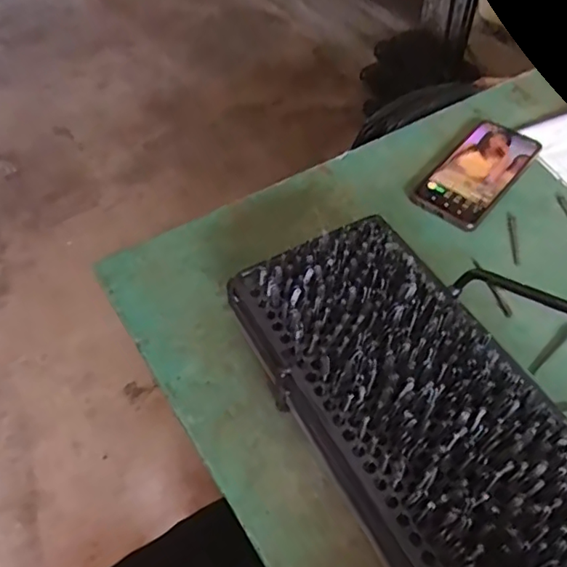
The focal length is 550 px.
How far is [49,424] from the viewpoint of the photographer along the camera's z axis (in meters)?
1.09

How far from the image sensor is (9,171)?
1.51m

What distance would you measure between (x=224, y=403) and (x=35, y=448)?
2.598ft

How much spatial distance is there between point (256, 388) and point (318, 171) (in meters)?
0.27

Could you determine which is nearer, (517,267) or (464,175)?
(517,267)

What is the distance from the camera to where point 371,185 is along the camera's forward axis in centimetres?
59.1

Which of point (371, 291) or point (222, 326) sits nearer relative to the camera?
point (371, 291)

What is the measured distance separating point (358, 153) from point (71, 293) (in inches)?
31.76

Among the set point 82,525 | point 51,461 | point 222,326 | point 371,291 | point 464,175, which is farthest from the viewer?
point 51,461

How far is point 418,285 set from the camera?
0.41 metres

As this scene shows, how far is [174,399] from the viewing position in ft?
1.43

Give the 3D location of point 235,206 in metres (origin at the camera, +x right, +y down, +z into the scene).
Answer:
(-0.049, -0.078, 0.557)

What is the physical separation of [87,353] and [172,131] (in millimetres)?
787

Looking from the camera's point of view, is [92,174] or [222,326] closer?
[222,326]

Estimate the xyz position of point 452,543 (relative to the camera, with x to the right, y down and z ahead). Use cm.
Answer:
(9.5, 14.6, 30.9)

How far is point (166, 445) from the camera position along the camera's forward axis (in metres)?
1.02

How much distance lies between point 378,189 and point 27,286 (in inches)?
37.17

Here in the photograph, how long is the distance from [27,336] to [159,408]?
37.3cm

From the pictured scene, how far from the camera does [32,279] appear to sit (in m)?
1.24

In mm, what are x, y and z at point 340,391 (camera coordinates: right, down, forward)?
(38, 72, 369)

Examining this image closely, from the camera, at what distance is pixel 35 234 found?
1.42 m

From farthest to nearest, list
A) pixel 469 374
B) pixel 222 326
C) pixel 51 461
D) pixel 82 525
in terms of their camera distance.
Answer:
pixel 51 461 > pixel 82 525 > pixel 222 326 > pixel 469 374

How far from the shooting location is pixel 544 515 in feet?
1.01
